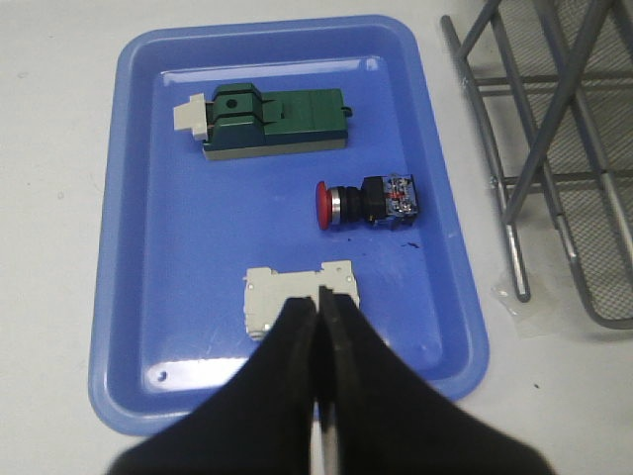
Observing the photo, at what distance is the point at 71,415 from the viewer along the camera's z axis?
0.333 meters

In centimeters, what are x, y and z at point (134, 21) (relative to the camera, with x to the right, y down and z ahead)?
(-17.8, -18.9, 47.5)

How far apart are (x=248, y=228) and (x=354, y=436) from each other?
32.2cm

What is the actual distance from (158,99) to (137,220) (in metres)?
0.121

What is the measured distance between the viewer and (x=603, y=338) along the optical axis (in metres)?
0.355

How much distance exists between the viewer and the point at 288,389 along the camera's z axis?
0.076 metres

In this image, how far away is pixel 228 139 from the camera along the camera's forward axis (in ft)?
1.258

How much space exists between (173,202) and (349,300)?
0.306 metres

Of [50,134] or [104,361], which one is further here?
[50,134]

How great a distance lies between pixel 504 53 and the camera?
37.2cm

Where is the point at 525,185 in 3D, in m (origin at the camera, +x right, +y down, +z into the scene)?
(0.144, -0.021, 0.336)

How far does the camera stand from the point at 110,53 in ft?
1.504

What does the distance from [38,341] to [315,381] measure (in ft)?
1.069

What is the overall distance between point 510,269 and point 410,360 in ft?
0.350

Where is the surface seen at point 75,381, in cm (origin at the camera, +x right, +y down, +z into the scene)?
(-16.9, 11.6, 34.2)

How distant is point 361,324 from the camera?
0.332 ft

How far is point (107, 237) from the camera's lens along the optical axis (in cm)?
35.1

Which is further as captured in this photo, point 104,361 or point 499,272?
point 499,272

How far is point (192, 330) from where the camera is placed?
35.2 cm

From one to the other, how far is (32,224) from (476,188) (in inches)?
14.20

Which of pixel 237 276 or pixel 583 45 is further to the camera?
pixel 237 276

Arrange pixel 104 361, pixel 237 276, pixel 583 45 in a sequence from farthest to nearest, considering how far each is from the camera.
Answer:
1. pixel 237 276
2. pixel 104 361
3. pixel 583 45

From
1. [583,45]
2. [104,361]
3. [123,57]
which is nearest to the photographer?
[583,45]
